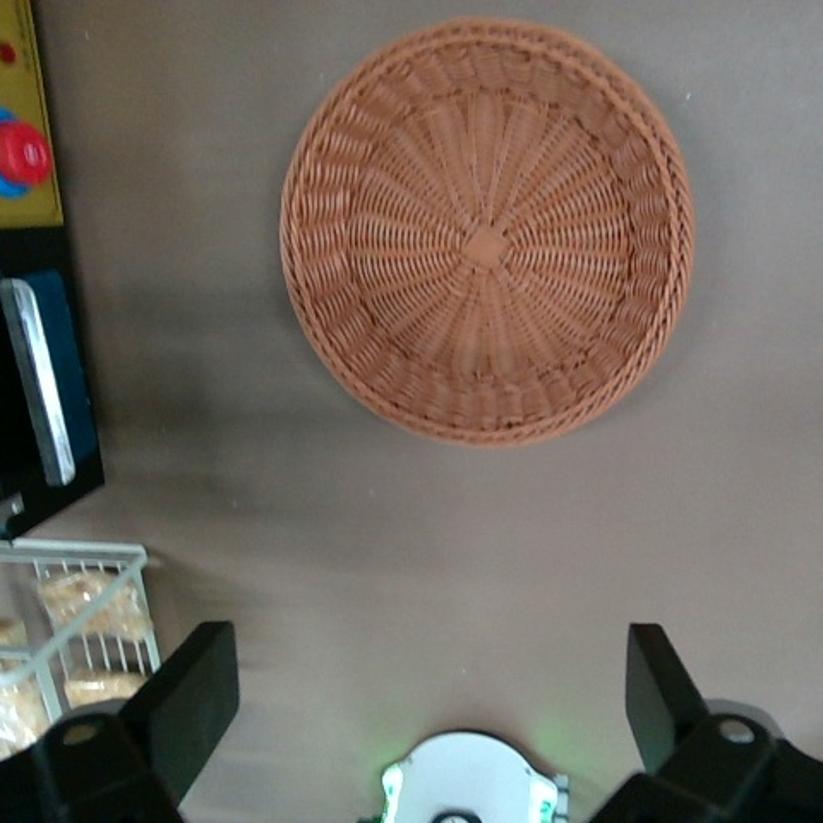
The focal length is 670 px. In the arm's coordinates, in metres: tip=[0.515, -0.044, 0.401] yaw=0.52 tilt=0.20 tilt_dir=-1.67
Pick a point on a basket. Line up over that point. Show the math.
Basket: at (487, 222)
Spot straight below the gripper: (524, 329)
Gap right in the image: about -0.028 m
Gap up in the image: about 0.082 m
Image right, in the arm's axes = (cos(yaw), sin(yaw)) = (cos(0.52), sin(0.52)) = (0.868, 0.497)
Image up, in the arm's axes = (-sin(yaw), cos(yaw)) = (-0.497, 0.868)
Move = gap right * image right + gap up * image up = -0.028 * (0.868, 0.497) + 0.082 * (-0.497, 0.868) = (-0.065, 0.057) m
New position = tip + move = (0.515, -0.044) + (-0.065, 0.057) = (0.450, 0.013) m
Length of the move = sqrt((-0.065)^2 + 0.057^2) = 0.086 m
Lined up to begin with (within 0.02 m)? 0.086 >= 0.02, so no
